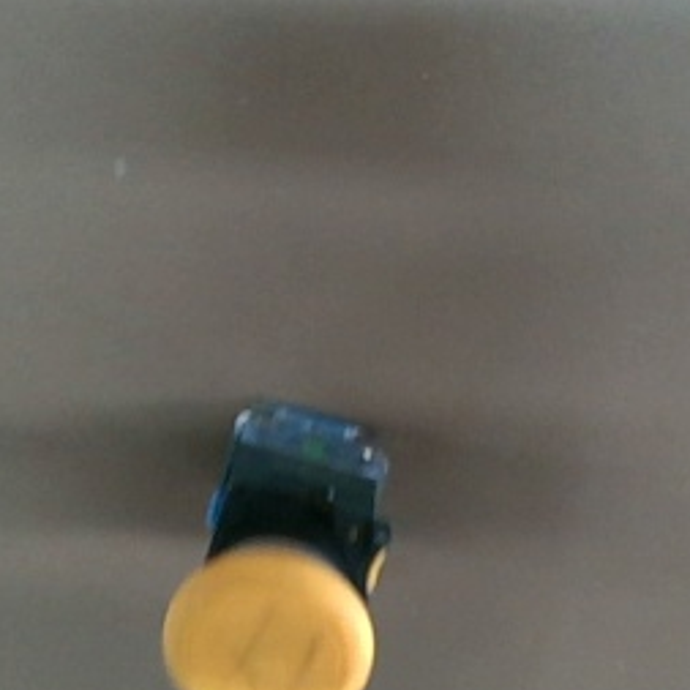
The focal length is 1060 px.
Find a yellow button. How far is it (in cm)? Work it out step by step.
Location: (271, 642)
Edge pixels: (165, 640), (372, 640)
Size in pixels = 372 - 165 = 207 px
Real size: about 3.8 cm
Depth = focal length * real size / size in pixels = 1060 * 3.8 / 207 = 19.5 cm
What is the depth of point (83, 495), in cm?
26.6
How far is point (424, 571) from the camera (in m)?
0.27
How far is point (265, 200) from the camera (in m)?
0.24
